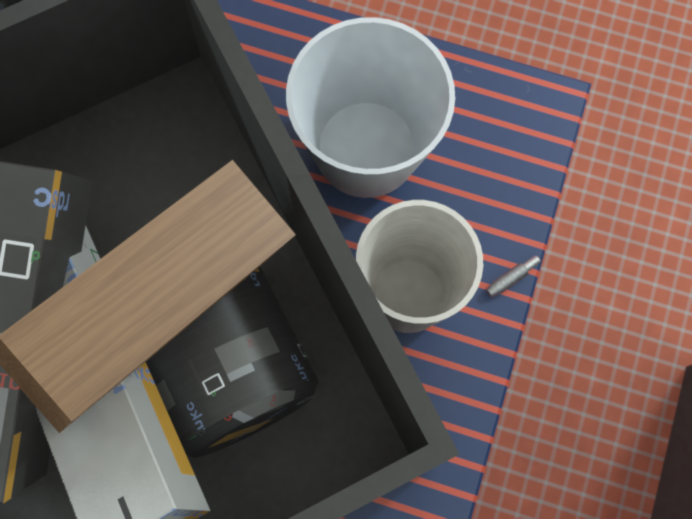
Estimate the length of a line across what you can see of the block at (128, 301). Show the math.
Physical span ≈ 13.8 cm
Edges: (22, 390), (259, 192)
Span in the image = sqrt((259 - 22)^2 + (390 - 192)^2) = 309 px
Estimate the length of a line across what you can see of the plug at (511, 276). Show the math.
Physical span ≈ 3.8 cm
Edges: (487, 294), (539, 257)
Span in the image = sqrt((539 - 487)^2 + (294 - 257)^2) = 64 px
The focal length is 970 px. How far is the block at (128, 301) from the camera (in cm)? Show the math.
Distance from the camera = focal length * physical span / span in the image = 970 * 13.8 / 309 = 43.3 cm
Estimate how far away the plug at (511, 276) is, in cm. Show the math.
Distance from the camera = focal length * physical span / span in the image = 970 * 3.8 / 64 = 57.6 cm
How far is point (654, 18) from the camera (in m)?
1.40
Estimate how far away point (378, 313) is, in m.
0.46
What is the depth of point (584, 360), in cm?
127.4
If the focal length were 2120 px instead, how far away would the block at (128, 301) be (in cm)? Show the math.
Distance from the camera = focal length * physical span / span in the image = 2120 * 13.8 / 309 = 94.7 cm
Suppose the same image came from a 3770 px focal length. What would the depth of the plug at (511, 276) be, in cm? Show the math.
Distance from the camera = focal length * physical span / span in the image = 3770 * 3.8 / 64 = 223.8 cm
